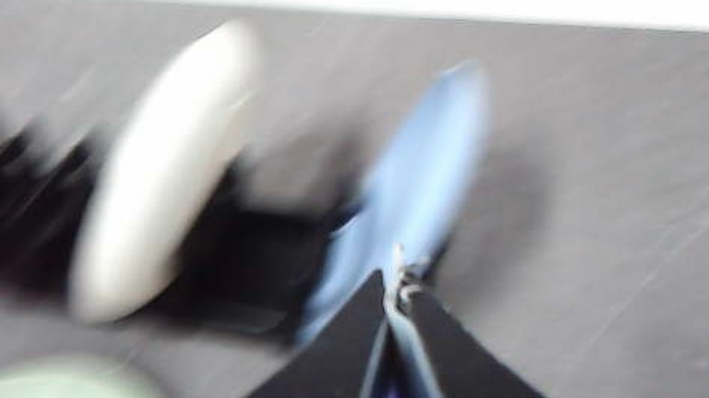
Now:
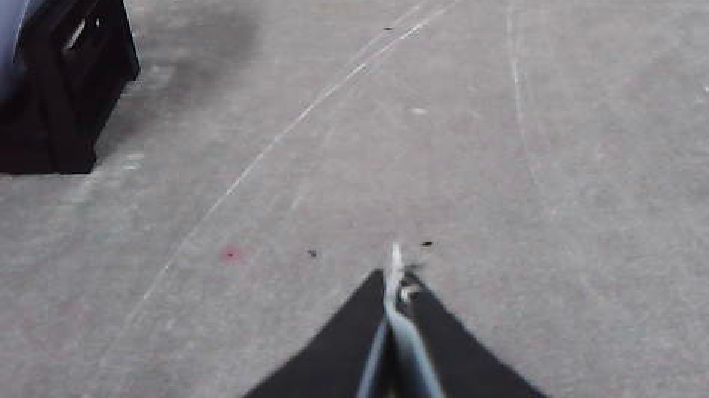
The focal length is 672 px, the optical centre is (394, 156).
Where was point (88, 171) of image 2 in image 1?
hidden
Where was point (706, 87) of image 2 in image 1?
out of view
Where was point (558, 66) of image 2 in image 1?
out of view
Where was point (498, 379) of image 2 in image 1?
on the gripper
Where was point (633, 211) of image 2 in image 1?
out of view
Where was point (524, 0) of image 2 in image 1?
out of view
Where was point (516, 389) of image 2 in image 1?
on the gripper
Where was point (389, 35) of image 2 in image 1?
[685, 230]
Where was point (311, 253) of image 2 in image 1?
out of view
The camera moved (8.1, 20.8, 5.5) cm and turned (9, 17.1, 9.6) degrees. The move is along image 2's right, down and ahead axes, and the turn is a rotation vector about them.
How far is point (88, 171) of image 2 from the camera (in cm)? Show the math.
Same point in image 1: hidden, so can't triangulate
Depth by eye: about 35.9 cm
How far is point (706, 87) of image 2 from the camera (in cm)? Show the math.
Same point in image 1: out of view, so can't triangulate
Depth by eye: about 43.5 cm
